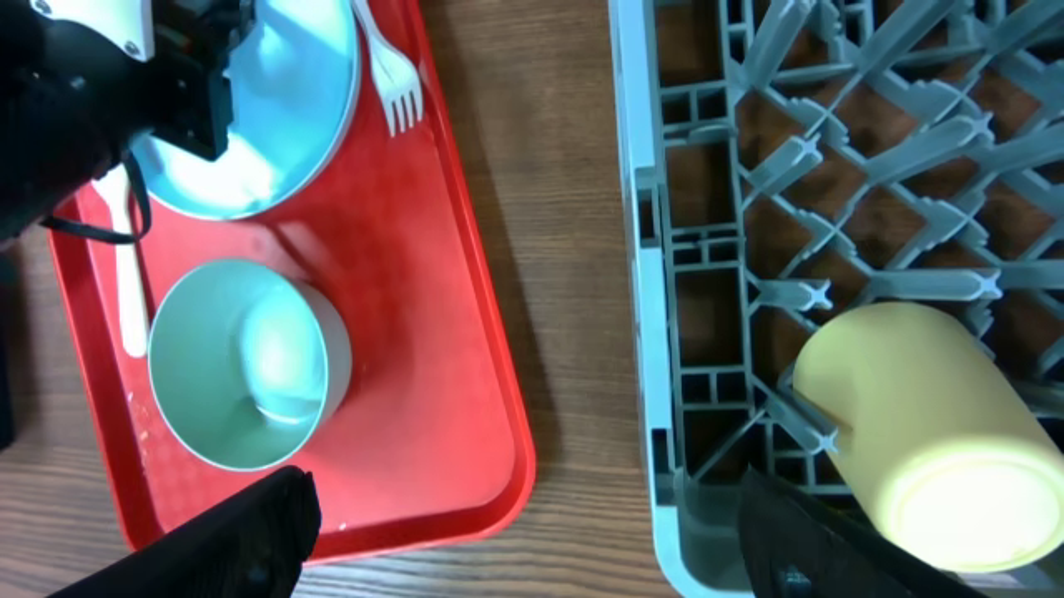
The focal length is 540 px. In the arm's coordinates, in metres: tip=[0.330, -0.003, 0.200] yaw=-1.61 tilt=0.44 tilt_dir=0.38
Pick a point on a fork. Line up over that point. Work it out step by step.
Fork: pixel (396, 82)
Going straight down, the gripper lands at: (600, 351)
Error right in the picture ≈ -0.118 m
Error up in the picture ≈ 0.153 m
Picture right, in the arm's axes = (cos(yaw), sin(yaw)) = (cos(-1.61), sin(-1.61)) = (-0.039, -0.999)
Picture up, in the arm's axes = (-sin(yaw), cos(yaw)) = (0.999, -0.039)
Move = error right · picture right + error up · picture up = -0.118 · (-0.039, -0.999) + 0.153 · (0.999, -0.039) = (0.157, 0.112) m
Target = tip + move = (0.330, -0.003) + (0.157, 0.112) = (0.487, 0.109) m
Distance to move = √(0.157² + 0.112²) = 0.193 m
Lined up already (within 0.02 m)? 0.193 ≥ 0.02, so no
